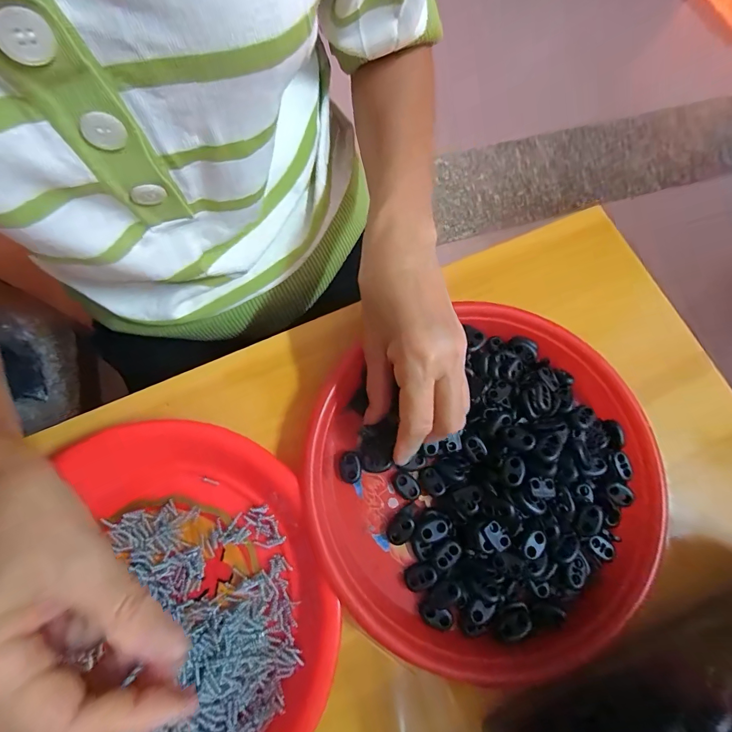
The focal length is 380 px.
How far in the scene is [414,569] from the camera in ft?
0.835

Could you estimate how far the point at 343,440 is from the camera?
28.0cm

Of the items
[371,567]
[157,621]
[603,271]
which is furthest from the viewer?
[603,271]

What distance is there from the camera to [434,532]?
0.823ft

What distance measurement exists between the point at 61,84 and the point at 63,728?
0.243 m

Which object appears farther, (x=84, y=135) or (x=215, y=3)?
(x=84, y=135)

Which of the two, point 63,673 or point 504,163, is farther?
point 504,163

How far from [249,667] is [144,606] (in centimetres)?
10.9

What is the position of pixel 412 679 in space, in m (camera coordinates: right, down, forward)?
(0.045, 0.304, 0.366)

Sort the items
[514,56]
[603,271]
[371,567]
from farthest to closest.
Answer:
[514,56] > [603,271] > [371,567]

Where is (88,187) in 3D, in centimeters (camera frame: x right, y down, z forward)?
(-14.1, -9.0, 19.2)

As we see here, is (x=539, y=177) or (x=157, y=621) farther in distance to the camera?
(x=539, y=177)

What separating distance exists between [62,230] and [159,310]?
106 mm

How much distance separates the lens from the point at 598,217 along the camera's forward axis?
0.353m

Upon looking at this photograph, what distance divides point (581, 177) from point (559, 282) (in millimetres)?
808

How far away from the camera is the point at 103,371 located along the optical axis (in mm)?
406

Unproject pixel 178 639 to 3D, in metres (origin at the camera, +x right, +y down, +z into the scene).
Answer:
(-0.084, 0.122, 0.169)

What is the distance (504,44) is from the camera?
1716mm

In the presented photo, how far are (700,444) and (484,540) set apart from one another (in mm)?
233

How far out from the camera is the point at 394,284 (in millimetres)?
222

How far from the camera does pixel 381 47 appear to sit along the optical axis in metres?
0.252

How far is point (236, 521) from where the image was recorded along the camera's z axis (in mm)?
262

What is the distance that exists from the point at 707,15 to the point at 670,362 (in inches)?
65.79
